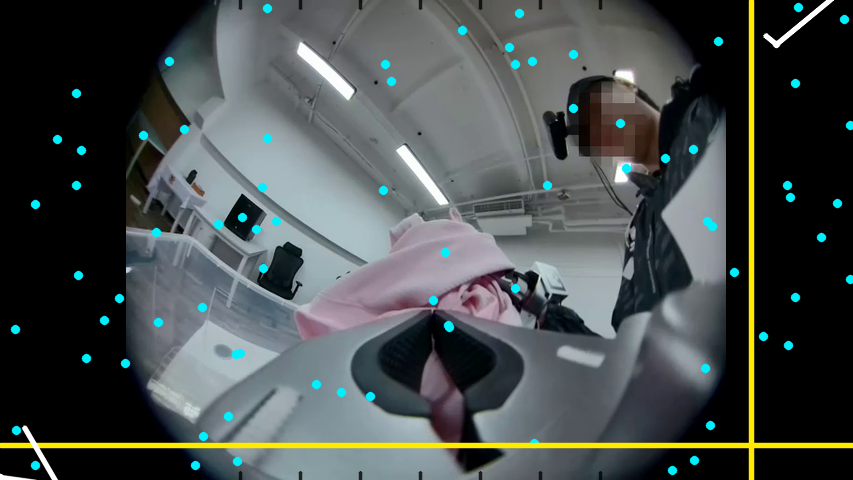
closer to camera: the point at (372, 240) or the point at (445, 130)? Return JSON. {"result": "point at (445, 130)"}
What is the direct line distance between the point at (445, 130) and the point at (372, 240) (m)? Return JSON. {"result_m": 2.52}
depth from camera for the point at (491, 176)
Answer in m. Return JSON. {"result_m": 2.30}
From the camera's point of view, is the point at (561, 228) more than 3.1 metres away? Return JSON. {"result": false}
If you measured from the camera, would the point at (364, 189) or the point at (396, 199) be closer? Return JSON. {"result": "point at (364, 189)"}
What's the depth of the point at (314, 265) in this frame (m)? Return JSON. {"result_m": 2.13}
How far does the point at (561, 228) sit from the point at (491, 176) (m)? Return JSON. {"result_m": 1.56}
